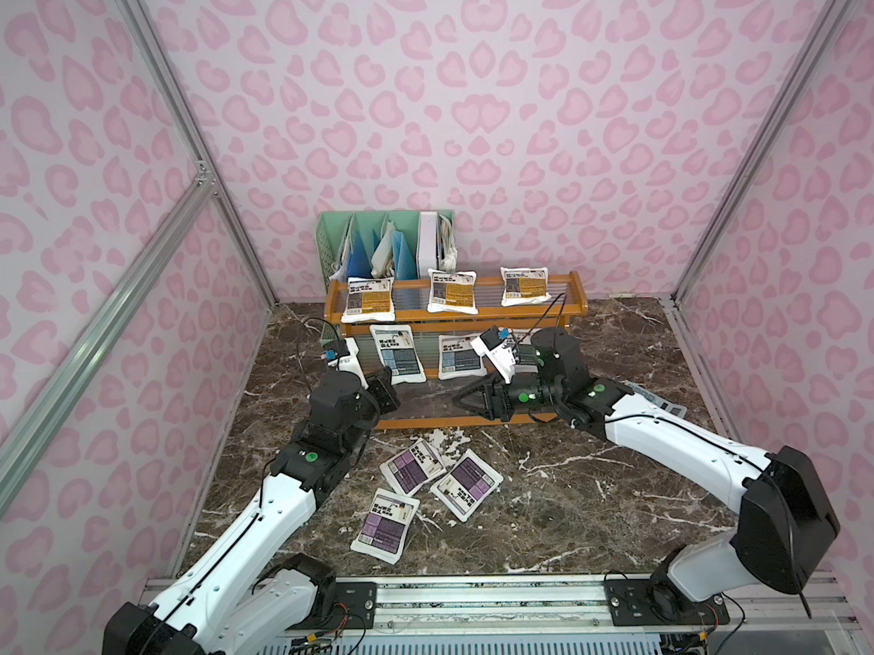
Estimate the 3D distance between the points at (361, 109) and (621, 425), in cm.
78.8
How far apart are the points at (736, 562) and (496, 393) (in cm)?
36.3
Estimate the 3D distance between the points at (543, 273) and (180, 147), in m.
0.79
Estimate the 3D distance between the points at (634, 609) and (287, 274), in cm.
112.0
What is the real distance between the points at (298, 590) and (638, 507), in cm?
64.3
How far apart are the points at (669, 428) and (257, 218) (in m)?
1.02
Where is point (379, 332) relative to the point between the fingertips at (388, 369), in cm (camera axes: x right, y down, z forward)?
-2.3, -6.9, 2.7
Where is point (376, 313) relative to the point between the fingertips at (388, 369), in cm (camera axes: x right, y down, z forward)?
-2.1, -10.5, -0.4
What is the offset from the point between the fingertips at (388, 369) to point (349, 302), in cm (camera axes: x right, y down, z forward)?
-7.5, -12.5, 1.0
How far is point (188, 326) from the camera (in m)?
0.92
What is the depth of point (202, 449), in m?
0.96
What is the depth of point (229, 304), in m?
1.08
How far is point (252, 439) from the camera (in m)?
0.97
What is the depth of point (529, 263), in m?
1.19
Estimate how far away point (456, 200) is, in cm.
104.3
